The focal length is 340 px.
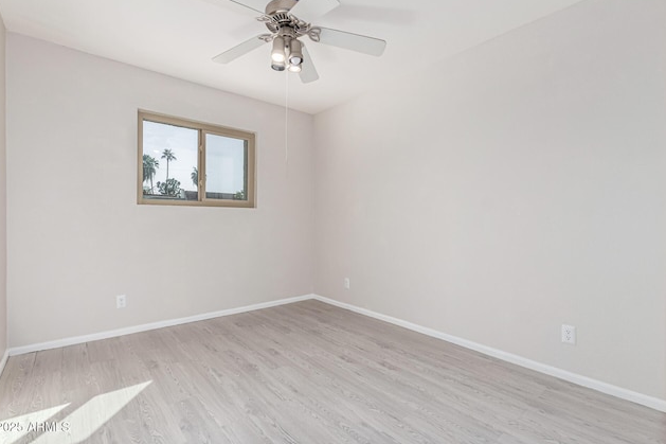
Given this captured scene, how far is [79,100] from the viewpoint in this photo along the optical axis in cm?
284

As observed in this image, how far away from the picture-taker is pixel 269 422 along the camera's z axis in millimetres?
1806

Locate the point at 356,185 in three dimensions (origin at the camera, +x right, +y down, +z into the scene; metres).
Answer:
(0.26, -0.41, 3.89)

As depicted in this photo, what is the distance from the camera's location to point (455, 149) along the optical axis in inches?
115

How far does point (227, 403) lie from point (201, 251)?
1889 mm

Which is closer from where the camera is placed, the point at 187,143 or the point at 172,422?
the point at 172,422

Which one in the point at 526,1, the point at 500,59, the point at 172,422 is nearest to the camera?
the point at 172,422

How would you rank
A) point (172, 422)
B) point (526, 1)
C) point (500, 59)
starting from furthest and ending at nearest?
1. point (500, 59)
2. point (526, 1)
3. point (172, 422)

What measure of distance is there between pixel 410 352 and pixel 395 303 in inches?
29.5

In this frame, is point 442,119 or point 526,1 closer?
point 526,1

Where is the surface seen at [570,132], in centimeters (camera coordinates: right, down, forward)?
(157, -59, 227)

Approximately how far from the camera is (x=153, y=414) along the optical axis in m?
1.85

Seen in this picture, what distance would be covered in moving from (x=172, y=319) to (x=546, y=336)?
127 inches

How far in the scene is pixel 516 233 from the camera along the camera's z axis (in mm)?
2545

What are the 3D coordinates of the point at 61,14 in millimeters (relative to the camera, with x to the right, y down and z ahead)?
(-1855, -1420, 2342)

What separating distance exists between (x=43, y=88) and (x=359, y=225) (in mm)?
3025

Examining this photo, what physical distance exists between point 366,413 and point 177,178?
281 cm

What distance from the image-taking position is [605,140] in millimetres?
2121

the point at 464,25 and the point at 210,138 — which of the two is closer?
the point at 464,25

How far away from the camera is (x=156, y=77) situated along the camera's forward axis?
10.6 feet

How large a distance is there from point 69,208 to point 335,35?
2.49 meters

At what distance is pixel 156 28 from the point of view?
249 centimetres

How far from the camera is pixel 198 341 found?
2.93 meters
